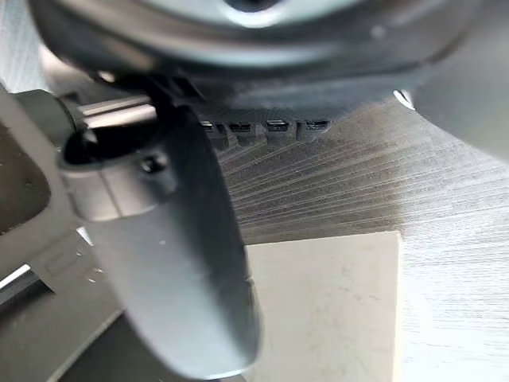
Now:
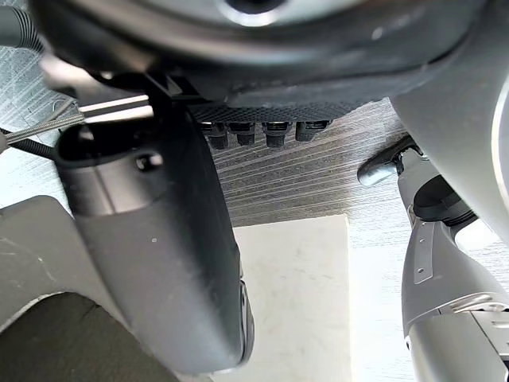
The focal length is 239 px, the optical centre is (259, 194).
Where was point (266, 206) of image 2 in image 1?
[311, 222]
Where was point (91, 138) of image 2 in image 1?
on the gripper
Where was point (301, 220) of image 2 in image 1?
[348, 237]
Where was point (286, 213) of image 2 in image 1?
[333, 229]
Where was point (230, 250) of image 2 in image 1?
on the gripper
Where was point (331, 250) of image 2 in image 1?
[378, 269]
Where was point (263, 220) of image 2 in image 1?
[309, 235]
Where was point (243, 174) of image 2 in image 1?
[288, 192]
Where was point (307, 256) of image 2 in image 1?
[352, 275]
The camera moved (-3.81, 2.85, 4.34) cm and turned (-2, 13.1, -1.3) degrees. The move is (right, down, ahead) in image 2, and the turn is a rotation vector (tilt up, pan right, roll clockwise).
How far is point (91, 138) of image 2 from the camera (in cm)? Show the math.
Same point in image 1: it moves with the camera, so can't triangulate
Estimated depth: about 5.2 cm
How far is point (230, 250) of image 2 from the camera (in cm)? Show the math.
Same point in image 1: it moves with the camera, so can't triangulate
Estimated depth: about 7.2 cm
